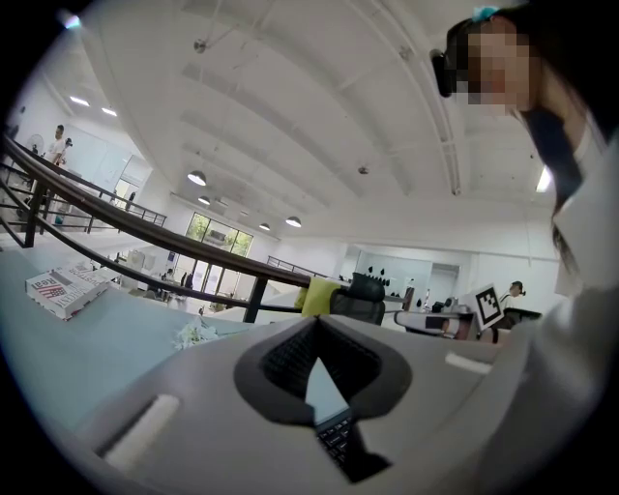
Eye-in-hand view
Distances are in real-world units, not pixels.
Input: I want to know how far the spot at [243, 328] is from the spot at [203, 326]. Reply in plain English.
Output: The real-world distance between the spot at [243, 328] and the spot at [203, 326] is approximately 9.9 inches.
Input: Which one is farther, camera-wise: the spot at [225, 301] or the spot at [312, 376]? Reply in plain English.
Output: Of the spot at [225, 301] and the spot at [312, 376], the one farther from the camera is the spot at [225, 301].
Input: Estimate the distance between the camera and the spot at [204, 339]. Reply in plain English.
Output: The estimated depth of the spot at [204, 339] from the camera is 10.7 inches.
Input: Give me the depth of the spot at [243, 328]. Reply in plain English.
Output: The distance between the lens and the spot at [243, 328] is 20.2 inches.
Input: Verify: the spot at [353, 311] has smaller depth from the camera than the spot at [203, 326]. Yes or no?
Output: no
